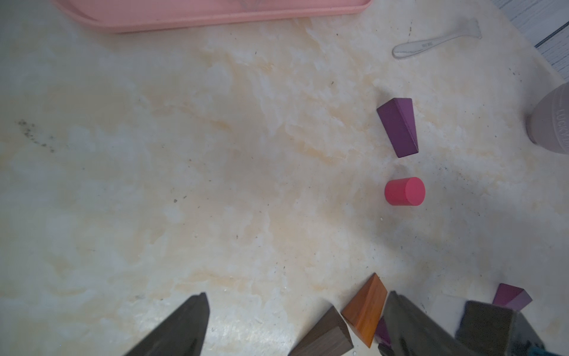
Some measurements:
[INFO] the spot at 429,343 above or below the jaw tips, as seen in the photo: below
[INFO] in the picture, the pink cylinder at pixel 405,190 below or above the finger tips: above
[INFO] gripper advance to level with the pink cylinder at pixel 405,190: 13 cm
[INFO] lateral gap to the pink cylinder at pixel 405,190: 12 cm right
